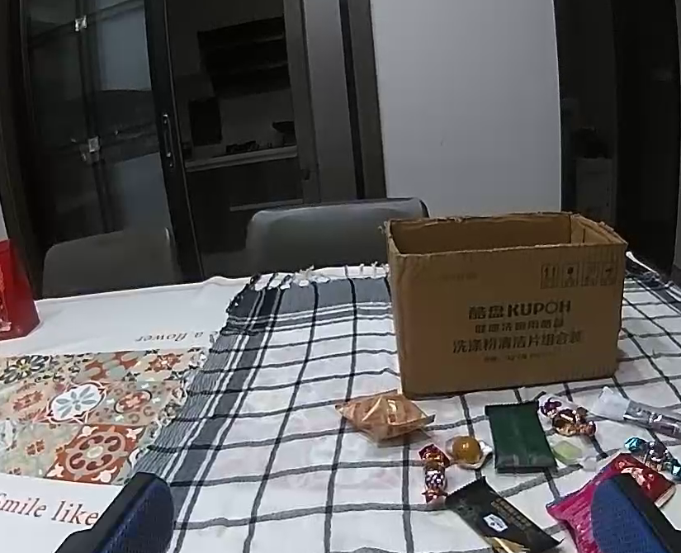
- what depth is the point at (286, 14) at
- 5.8 ft
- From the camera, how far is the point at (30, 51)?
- 5.5 ft
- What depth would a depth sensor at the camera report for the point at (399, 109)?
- 5.2 ft
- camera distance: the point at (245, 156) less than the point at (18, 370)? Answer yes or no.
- No
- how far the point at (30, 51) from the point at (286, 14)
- 3.6 ft
